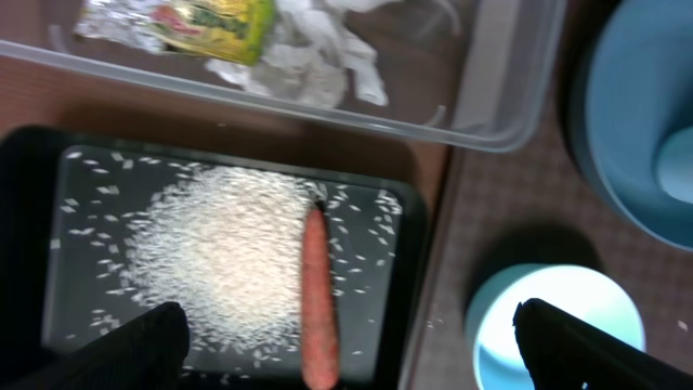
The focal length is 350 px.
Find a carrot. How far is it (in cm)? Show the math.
Location: (318, 325)
Edge pixels: (302, 300), (331, 300)
Apparent size = 331 - 302 = 29 px
Real size ≈ 2.0 cm
Depth = focal length × real size / apparent size = 350 × 2.0 / 29 = 24.1 cm
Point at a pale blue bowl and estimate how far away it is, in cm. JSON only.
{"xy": [639, 92], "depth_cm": 27.3}
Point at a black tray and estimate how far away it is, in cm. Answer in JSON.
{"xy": [33, 150], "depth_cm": 22.6}
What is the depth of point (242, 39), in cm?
22.5
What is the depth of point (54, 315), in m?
0.253
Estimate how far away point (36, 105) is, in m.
0.245
